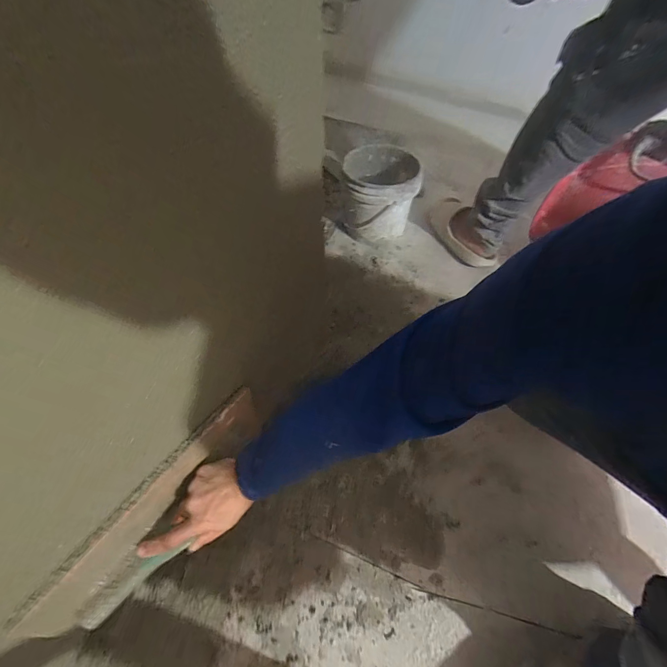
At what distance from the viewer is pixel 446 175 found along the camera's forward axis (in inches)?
42.15

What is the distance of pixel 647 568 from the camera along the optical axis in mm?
514

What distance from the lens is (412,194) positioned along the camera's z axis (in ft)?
2.664

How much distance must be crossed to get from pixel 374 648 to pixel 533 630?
0.749 ft

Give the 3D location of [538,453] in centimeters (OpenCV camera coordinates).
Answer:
(37.1, 21.7, 60.9)

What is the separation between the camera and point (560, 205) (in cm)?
72.8

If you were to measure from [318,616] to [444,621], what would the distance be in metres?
0.179

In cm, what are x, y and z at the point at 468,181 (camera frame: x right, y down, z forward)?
(42.7, -48.0, 106.3)

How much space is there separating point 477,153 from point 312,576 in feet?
4.001

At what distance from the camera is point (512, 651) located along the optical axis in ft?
1.512

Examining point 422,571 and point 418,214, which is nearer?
point 422,571

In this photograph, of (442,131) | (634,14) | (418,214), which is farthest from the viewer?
(442,131)

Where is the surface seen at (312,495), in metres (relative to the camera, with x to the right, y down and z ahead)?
(-0.037, 0.277, 0.577)

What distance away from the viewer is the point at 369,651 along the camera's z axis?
0.461 m

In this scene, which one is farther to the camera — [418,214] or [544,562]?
[418,214]

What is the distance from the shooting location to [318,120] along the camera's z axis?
1.315 meters

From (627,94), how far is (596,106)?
37 mm

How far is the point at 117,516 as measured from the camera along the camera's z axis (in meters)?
0.388

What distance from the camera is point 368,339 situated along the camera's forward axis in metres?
0.769

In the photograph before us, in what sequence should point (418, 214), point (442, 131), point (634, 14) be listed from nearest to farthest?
point (634, 14), point (418, 214), point (442, 131)

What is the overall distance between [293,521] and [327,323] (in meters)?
0.402

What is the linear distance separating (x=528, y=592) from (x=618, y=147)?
0.797 meters
